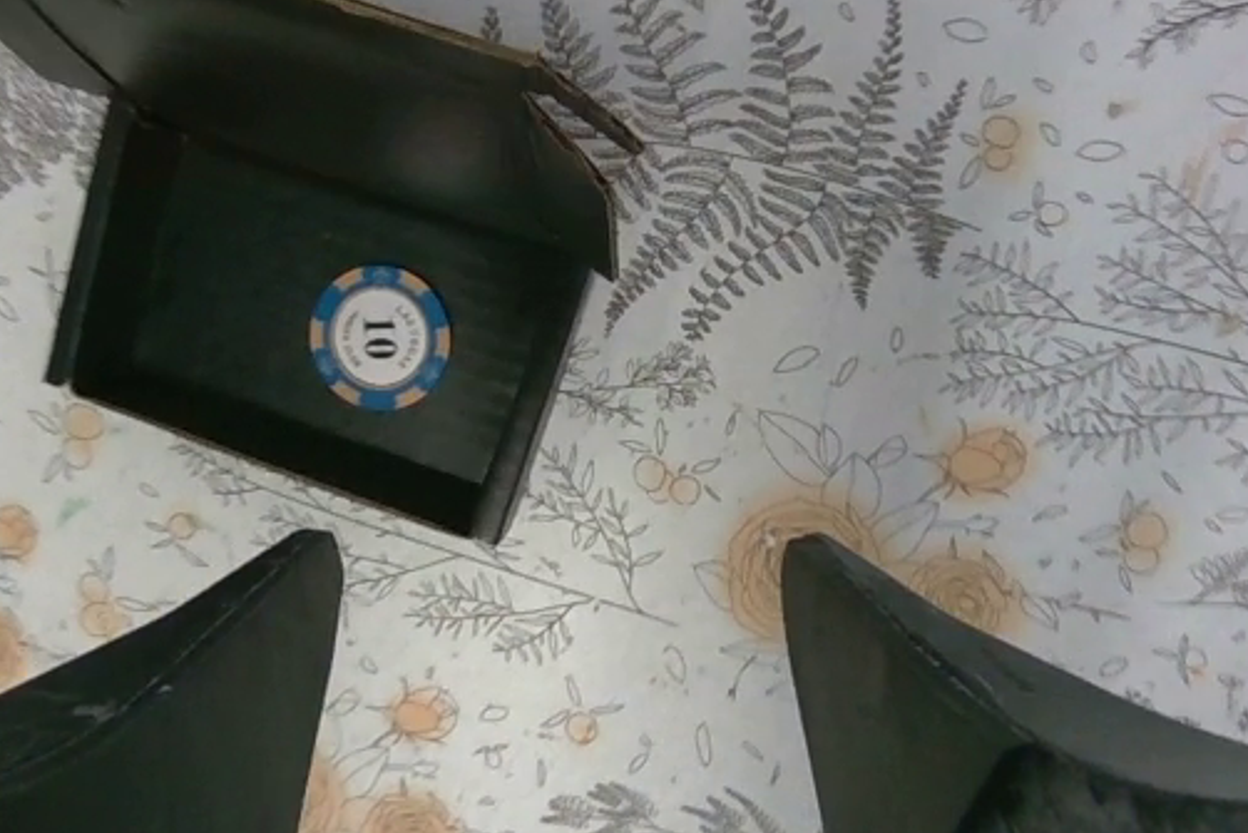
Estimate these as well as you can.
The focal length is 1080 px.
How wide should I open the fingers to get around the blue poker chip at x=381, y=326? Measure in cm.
4.0 cm
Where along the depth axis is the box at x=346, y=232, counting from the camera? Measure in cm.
29.6 cm
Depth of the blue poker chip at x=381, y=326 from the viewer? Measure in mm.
295 mm
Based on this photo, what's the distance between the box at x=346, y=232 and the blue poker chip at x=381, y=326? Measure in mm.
28 mm
